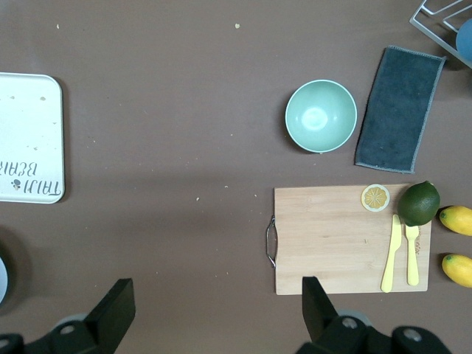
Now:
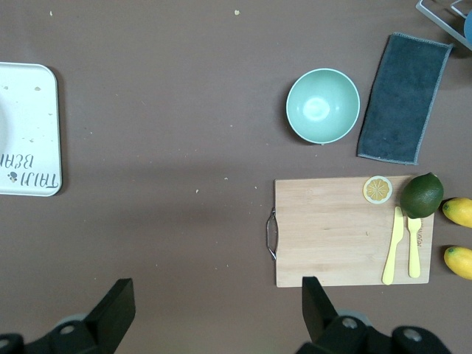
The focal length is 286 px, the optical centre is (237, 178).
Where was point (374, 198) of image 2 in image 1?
[372, 206]
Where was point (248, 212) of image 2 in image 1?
[248, 220]
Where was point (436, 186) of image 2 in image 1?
[432, 194]
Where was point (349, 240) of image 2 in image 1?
[347, 247]
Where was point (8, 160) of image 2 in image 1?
[12, 168]
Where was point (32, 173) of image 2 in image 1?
[35, 181]
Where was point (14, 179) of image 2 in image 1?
[17, 187]
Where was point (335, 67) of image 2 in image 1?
[332, 78]
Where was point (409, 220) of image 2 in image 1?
[407, 227]
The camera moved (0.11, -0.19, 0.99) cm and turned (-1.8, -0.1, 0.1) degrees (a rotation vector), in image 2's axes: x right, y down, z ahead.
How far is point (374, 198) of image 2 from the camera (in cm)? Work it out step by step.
Same point in image 1: (372, 206)
Lens distortion: small
Corrected for the turn = (372, 206) rotated by (1.8, 0.1, -0.1) degrees = (372, 197)
Disparity in x = 372 − 374 = -2 px, too small to triangulate
Depth ≈ 57.6 cm
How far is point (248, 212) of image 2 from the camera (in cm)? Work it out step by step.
Same point in image 1: (248, 220)
Lens distortion: small
Corrected for the turn = (248, 220) rotated by (1.8, 0.1, -0.1) degrees = (249, 211)
Disparity in x = 249 − 248 = 1 px, too small to triangulate
Depth ≈ 59.9 cm
